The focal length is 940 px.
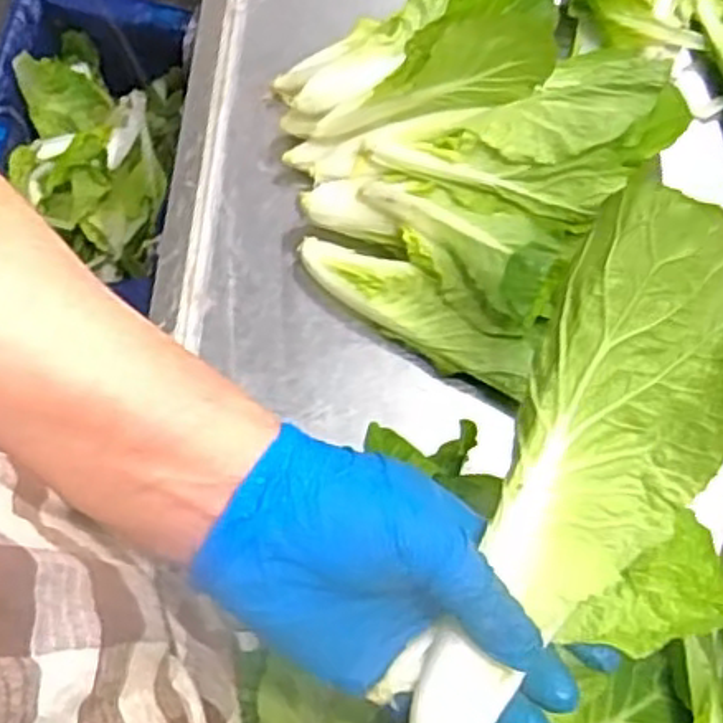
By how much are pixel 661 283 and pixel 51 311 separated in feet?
0.722

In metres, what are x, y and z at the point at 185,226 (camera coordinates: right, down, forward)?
(-0.113, -0.086, 0.607)

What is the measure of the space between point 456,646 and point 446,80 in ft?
1.159

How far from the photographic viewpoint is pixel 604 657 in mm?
362

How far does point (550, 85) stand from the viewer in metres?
0.579

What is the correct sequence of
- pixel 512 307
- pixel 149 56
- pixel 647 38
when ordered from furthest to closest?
1. pixel 149 56
2. pixel 647 38
3. pixel 512 307

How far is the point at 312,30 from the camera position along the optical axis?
27.04 inches

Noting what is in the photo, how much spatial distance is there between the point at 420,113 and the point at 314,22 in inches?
6.14

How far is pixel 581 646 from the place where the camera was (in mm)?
363

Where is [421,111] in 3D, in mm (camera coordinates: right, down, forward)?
(37, -154, 582)

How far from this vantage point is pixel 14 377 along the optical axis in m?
0.302

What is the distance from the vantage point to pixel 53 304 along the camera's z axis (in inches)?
12.10

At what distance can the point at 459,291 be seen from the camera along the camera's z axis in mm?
562

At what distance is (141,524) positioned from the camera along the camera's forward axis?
32.4 cm

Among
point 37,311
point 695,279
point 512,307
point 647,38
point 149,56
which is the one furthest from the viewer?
point 149,56

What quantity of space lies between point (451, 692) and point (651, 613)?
3.59 inches

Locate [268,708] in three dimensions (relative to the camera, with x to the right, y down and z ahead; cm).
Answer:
(-4.7, 17.4, 46.7)

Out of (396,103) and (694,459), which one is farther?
(396,103)

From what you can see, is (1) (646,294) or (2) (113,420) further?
(1) (646,294)

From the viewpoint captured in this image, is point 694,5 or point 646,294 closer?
point 646,294

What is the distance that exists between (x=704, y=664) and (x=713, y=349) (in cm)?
18.0

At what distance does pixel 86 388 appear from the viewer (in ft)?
1.009

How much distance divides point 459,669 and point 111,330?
171mm
